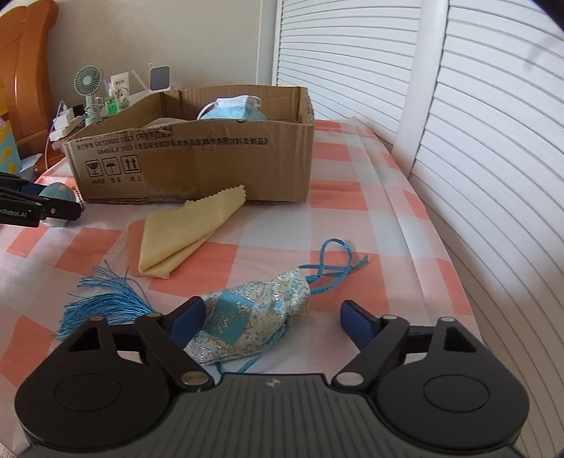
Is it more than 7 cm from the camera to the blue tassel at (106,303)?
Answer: Yep
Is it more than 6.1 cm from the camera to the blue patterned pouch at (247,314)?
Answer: Yep
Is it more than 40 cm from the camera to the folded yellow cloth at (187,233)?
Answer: Nope
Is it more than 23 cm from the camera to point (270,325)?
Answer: Nope
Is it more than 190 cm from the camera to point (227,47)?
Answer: Nope
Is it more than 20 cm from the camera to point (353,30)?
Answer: Yep
